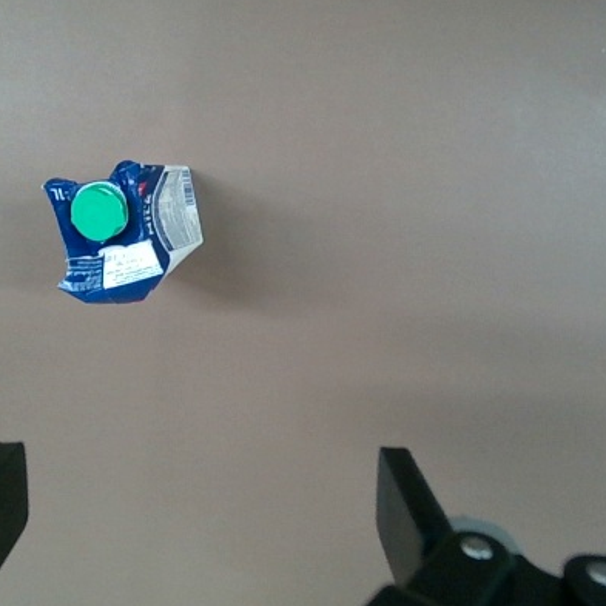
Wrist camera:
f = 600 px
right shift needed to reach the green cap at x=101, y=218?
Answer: No.
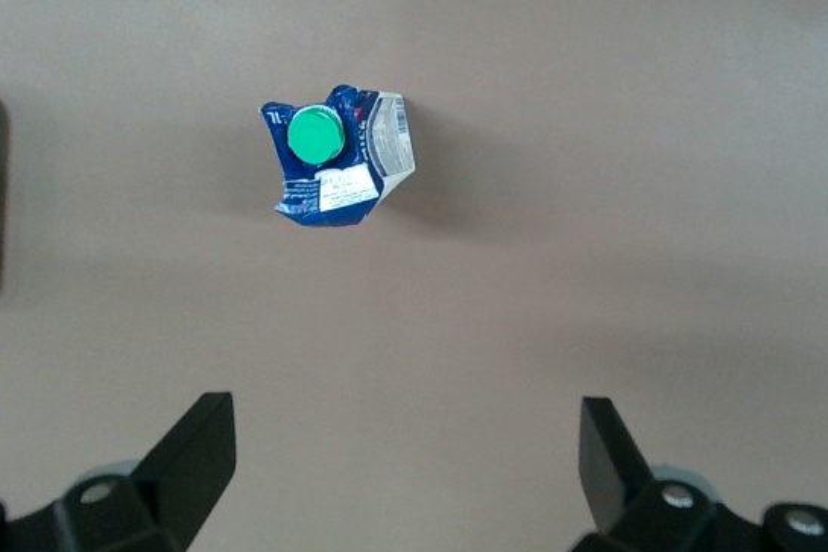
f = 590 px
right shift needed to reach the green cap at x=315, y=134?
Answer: No.
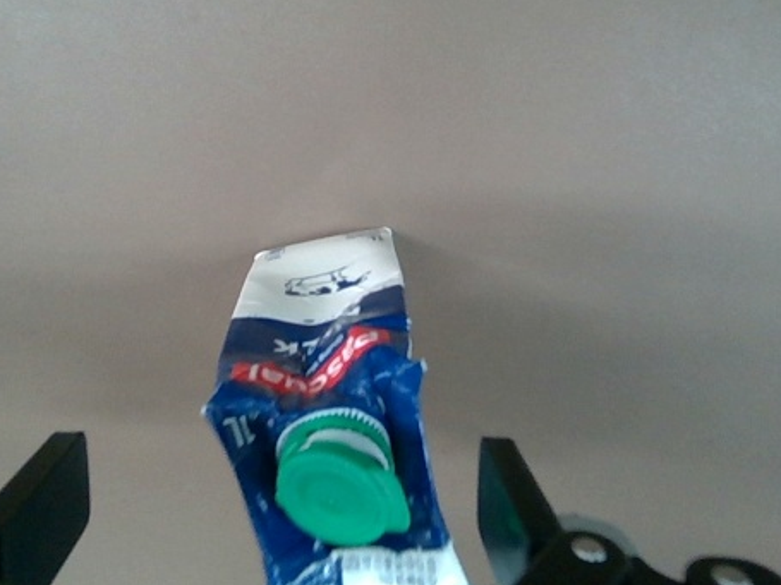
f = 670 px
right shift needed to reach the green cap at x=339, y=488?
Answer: Yes.
